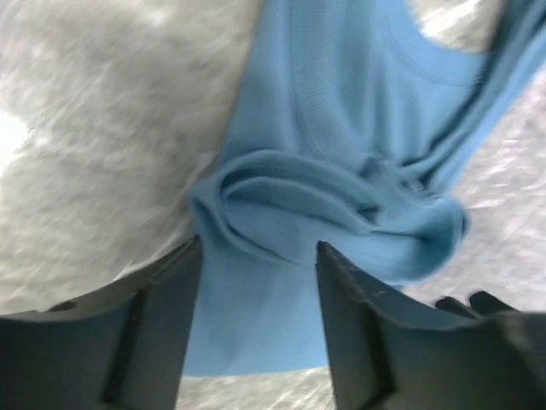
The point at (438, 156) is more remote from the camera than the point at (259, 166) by 0.051 metres.
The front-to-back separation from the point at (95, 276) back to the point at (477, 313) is 0.028 metres.
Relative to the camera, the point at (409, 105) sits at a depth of 0.205 metres.
